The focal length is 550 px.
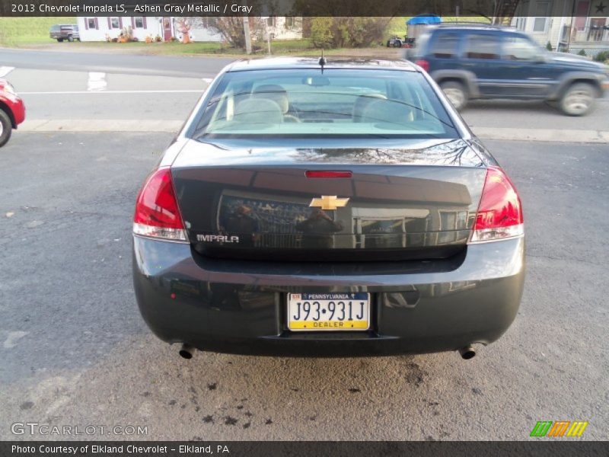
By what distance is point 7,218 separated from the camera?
5.30 meters

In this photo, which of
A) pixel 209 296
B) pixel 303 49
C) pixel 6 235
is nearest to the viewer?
pixel 209 296

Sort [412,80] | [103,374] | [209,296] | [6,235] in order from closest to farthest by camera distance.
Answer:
[209,296], [103,374], [412,80], [6,235]

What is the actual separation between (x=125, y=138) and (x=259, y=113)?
6.42 metres

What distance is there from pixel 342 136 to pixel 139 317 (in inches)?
70.1

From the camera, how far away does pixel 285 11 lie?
119 ft

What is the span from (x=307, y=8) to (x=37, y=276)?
33.1m

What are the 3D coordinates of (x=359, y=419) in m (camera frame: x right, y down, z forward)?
(0.27, 0.92, 2.63)

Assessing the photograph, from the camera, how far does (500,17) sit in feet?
112

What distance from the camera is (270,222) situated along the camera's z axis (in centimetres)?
235

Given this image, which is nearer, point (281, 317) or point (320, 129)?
point (281, 317)

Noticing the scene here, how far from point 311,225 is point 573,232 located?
11.8 ft

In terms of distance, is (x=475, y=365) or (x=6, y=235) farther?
(x=6, y=235)

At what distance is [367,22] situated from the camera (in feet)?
106

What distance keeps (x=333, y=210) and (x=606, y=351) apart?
199 cm

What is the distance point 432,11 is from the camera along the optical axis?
45281mm

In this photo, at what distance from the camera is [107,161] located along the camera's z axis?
7574 mm

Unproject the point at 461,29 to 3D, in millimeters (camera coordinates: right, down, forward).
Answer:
(3298, -4176, 11445)

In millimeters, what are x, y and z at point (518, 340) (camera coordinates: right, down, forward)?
(1284, 675, 3279)

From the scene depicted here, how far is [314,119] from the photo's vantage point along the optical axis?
3217mm

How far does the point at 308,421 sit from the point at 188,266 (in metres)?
0.95

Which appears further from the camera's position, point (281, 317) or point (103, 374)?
point (103, 374)

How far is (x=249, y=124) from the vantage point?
10.2ft
